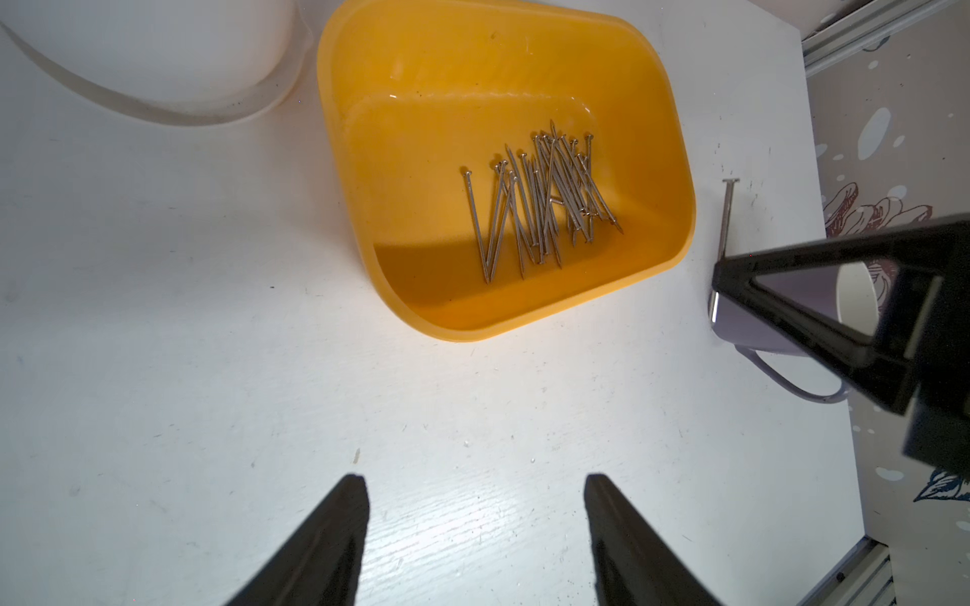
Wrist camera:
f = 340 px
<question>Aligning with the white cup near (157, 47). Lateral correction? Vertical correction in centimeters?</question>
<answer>Left: 11.0 centimeters, up: 10.7 centimeters.</answer>
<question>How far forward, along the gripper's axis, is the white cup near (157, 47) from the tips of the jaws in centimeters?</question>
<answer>Approx. 7.6 centimeters.</answer>
